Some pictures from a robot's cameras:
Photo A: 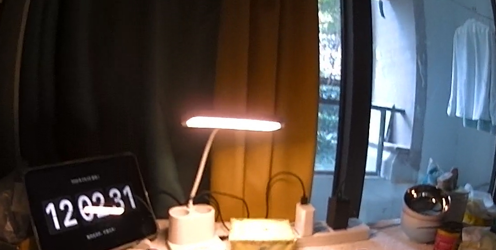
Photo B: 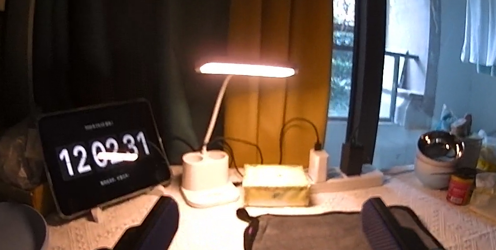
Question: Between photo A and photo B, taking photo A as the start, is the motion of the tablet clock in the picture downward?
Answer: no

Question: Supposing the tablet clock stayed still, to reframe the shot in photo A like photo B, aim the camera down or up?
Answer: down

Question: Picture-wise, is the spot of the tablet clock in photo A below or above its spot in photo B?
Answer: below

